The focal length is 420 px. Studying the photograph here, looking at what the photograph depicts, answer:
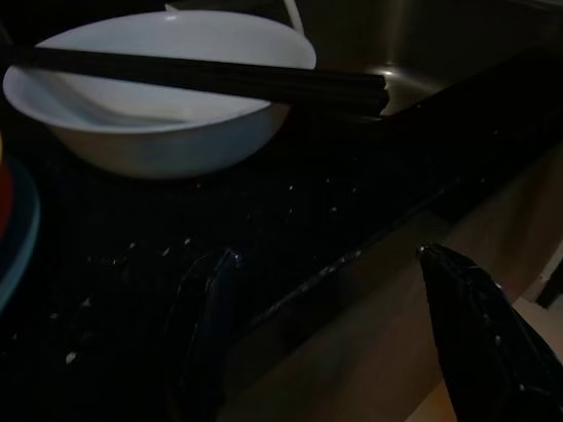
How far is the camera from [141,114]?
26.9 cm

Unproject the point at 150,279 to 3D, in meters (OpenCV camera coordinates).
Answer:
(-0.050, 0.026, 0.157)

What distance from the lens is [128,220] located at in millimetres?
183

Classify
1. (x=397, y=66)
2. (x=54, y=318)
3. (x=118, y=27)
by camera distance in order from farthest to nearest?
(x=397, y=66) > (x=118, y=27) > (x=54, y=318)

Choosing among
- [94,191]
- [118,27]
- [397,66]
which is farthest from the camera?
[397,66]

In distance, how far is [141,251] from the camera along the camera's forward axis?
0.553ft

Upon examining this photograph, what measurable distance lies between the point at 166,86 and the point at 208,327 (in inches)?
6.21

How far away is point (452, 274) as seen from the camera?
0.09 metres

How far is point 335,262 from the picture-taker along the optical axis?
164 mm

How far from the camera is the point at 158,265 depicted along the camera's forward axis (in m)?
0.16

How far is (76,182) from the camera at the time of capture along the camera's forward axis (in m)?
0.20

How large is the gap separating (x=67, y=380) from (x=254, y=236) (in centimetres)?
8.3

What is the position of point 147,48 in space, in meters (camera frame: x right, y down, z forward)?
(-0.094, -0.114, 0.285)

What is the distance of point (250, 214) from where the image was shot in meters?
0.18

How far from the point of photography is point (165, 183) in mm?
204

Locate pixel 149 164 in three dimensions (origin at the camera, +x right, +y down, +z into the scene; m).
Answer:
(-0.064, -0.023, 0.200)

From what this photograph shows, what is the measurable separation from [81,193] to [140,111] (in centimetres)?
9.2

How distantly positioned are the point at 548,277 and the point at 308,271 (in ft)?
3.75

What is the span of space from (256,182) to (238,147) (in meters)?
0.02

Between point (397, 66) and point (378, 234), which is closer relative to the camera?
point (378, 234)

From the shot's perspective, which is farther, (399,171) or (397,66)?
(397,66)

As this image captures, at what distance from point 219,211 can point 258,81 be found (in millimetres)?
63
